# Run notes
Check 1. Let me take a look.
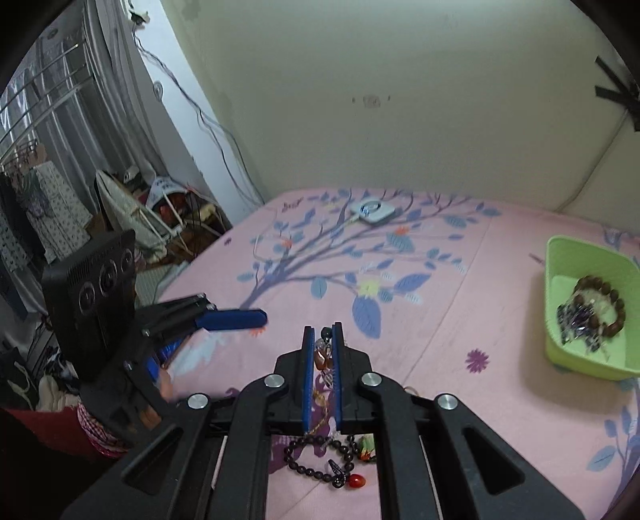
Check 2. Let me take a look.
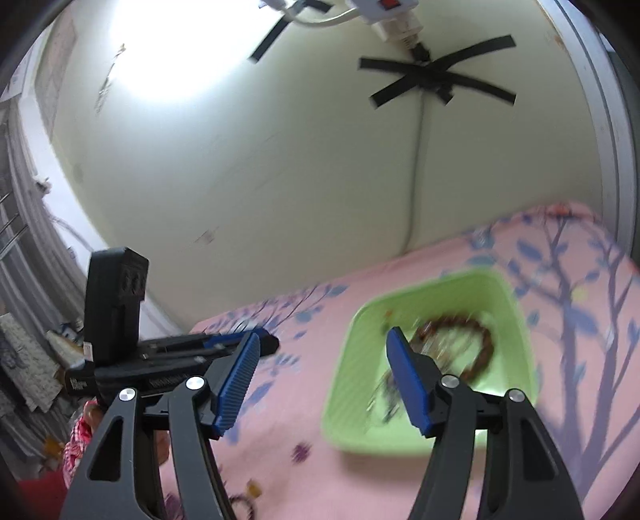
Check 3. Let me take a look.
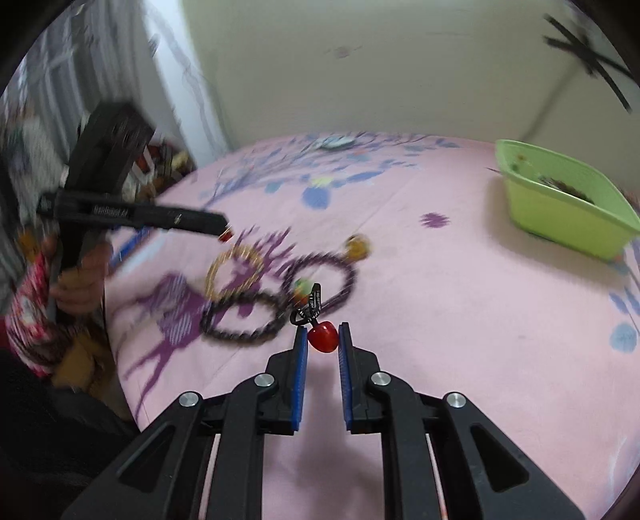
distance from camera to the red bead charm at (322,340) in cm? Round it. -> 12 cm
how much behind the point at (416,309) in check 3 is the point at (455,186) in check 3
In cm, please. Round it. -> 10 cm
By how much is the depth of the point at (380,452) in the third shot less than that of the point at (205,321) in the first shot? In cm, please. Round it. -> 9 cm
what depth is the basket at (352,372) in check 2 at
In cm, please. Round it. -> 24 cm
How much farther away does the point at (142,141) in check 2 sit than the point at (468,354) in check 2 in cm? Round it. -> 17 cm
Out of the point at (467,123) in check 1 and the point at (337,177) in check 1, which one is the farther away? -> the point at (337,177) in check 1
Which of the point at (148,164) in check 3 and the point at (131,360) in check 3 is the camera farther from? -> the point at (148,164) in check 3
